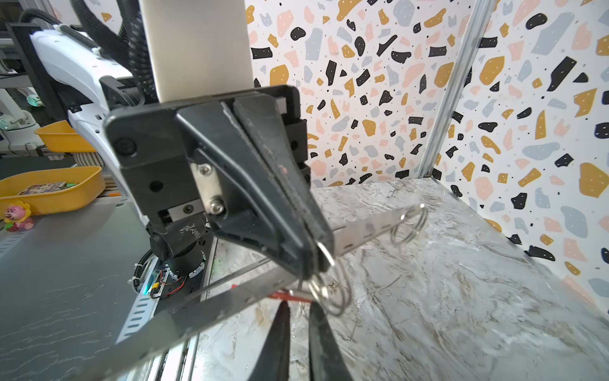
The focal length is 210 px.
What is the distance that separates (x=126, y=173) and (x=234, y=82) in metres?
0.07

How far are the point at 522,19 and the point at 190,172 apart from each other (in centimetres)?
78.6

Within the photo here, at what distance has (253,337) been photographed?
35.3 cm

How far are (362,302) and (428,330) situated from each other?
0.369 ft

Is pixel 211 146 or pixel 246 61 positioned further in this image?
pixel 246 61

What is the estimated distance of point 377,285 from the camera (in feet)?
1.41

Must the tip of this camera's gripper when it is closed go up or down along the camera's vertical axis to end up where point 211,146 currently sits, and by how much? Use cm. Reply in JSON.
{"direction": "up", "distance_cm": 6.5}

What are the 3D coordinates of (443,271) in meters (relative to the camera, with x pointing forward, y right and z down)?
(0.459, 0.311, 0.168)

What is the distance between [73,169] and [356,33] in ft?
3.07

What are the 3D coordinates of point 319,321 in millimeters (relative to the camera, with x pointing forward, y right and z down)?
(78, 7, 45)

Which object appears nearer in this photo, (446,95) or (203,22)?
(203,22)

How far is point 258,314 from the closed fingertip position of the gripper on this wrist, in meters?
0.34

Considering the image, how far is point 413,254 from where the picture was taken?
495 mm

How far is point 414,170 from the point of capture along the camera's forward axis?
0.82 metres

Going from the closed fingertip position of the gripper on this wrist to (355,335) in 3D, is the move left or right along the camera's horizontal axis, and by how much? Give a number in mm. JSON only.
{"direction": "right", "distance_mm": 95}

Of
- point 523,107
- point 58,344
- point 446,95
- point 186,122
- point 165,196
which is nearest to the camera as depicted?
point 186,122

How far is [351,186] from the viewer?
71.8 cm

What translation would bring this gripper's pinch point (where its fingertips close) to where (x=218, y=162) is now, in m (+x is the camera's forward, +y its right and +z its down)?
(-0.011, -0.030, -0.060)

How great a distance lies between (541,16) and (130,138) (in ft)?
2.57

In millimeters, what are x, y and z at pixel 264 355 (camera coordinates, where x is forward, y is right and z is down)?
(64, -11, 47)

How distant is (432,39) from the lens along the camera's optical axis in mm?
604

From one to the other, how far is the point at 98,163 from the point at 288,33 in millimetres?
769

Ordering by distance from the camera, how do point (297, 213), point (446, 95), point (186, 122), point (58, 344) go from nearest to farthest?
point (297, 213), point (186, 122), point (58, 344), point (446, 95)

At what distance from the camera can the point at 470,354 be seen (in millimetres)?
338

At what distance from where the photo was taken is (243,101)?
0.323ft

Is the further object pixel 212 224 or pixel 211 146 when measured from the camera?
pixel 212 224

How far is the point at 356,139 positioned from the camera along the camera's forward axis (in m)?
0.73
